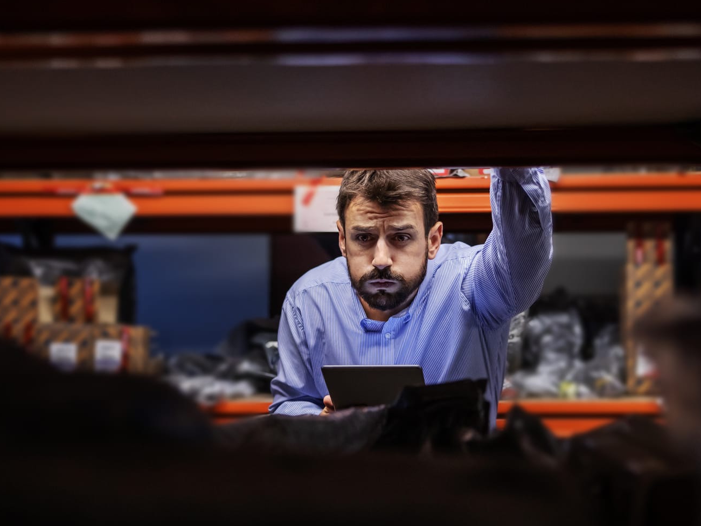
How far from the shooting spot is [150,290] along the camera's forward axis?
3.67 m

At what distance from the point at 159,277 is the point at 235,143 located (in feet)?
9.18

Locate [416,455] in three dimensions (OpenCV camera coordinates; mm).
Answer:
(49, 142, 562)

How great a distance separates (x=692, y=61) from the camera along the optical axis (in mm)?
697

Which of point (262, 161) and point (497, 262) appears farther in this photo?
point (497, 262)

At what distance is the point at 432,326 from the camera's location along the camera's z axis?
6.64 ft

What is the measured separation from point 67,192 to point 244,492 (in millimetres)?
2848

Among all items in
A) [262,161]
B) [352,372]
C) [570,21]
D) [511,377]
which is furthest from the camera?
[511,377]

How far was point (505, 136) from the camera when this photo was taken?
1010mm

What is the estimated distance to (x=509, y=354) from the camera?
287cm

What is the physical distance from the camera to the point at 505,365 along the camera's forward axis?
6.79ft

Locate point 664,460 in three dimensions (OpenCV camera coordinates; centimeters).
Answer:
(19, 12, 46)

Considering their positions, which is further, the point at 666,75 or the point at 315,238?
the point at 315,238

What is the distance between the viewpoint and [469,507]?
15.1 inches

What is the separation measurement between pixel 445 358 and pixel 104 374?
62.5 inches

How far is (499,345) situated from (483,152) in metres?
1.10

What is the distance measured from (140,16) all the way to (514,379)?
9.13 ft

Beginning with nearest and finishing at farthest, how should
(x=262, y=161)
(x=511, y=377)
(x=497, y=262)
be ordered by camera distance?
(x=262, y=161) → (x=497, y=262) → (x=511, y=377)

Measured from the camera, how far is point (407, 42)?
53 cm

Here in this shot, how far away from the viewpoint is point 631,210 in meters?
2.81

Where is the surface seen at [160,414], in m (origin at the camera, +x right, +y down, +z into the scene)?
(-0.11, 0.09, 0.45)

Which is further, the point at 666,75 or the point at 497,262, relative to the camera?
the point at 497,262

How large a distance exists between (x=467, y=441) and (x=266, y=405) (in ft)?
6.57
